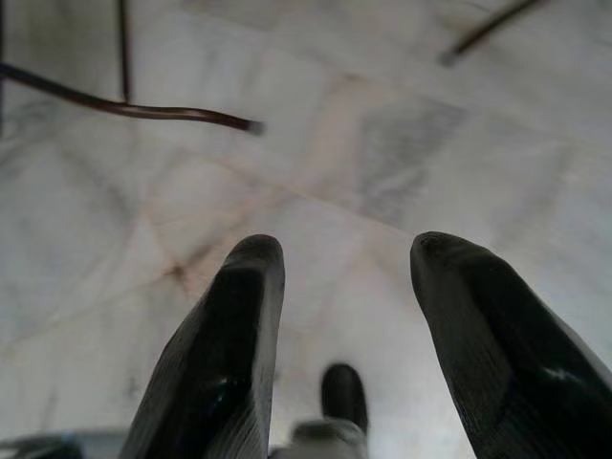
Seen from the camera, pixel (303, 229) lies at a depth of 27.3 inches.
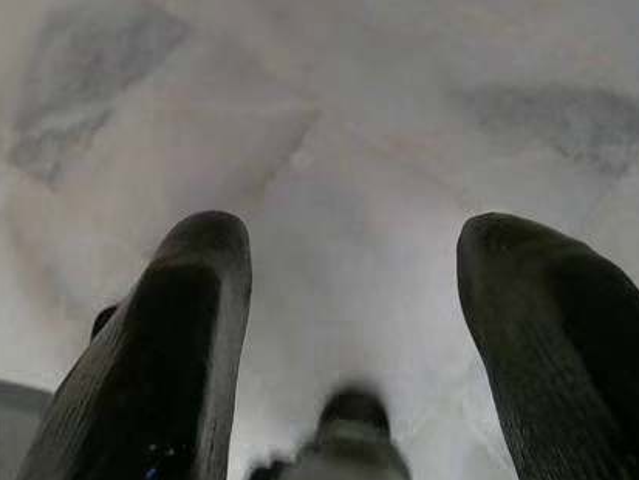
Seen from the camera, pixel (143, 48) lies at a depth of 26.9 inches.
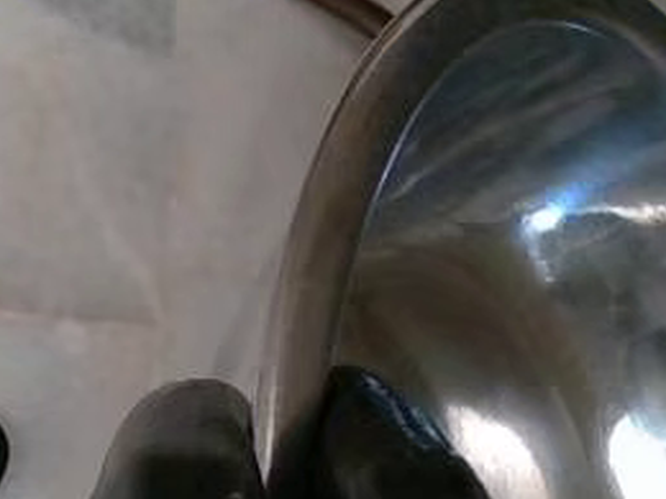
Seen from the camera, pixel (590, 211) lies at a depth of 7.2 inches.
